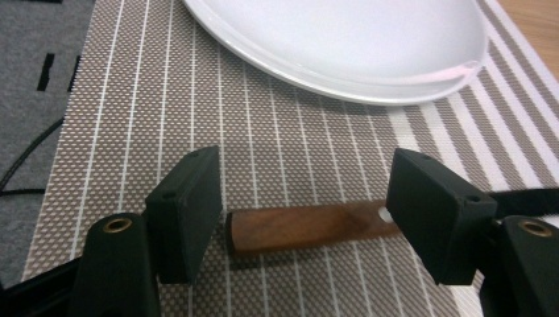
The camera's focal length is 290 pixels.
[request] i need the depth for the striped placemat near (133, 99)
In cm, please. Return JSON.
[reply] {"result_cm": 13.0}
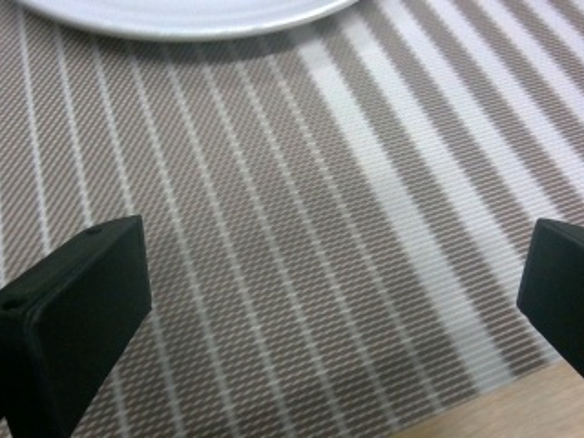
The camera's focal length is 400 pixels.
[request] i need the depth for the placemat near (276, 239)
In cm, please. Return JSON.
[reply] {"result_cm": 12.4}
